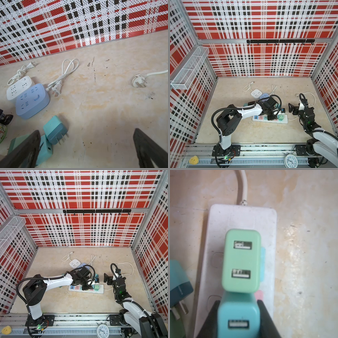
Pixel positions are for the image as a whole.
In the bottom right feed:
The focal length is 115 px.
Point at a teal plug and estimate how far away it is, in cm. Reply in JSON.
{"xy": [238, 321], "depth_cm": 6.7}
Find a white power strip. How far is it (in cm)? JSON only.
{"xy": [267, 220], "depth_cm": 12.4}
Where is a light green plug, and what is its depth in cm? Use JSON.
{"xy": [241, 262], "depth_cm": 7.1}
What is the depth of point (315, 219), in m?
0.156
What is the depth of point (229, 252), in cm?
7.2
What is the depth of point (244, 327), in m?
0.067
